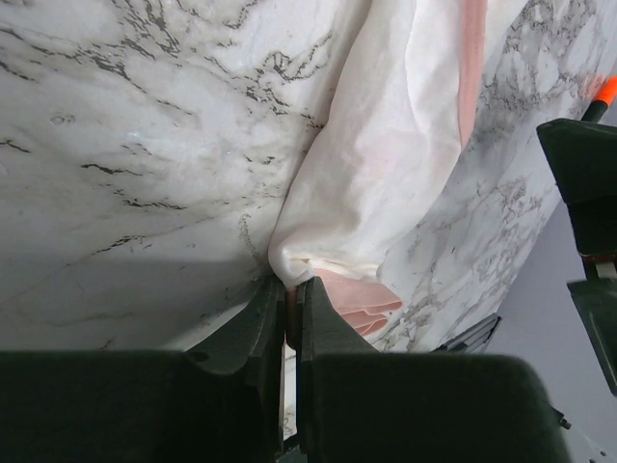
Operator: lateral offset of the cloth at pixel (376, 169) from the gripper fingers? Use m. Return JSON. Use signs: + is right.
Robot: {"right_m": 0.030}
Operator: Distance the end effector must still advance to come level with the cloth at pixel (376, 169)? Use m. Return JSON.
Robot: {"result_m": 0.026}
